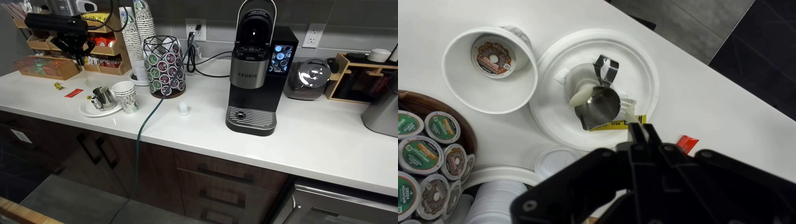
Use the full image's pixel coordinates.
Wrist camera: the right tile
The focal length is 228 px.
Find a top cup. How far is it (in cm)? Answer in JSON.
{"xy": [475, 90], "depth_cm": 26.0}
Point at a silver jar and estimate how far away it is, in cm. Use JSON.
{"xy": [600, 107], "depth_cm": 31.7}
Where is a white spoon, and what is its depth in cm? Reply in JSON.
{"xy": [581, 97], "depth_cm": 27.0}
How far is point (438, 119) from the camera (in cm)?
32.4
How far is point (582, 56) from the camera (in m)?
0.37
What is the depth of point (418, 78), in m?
0.34
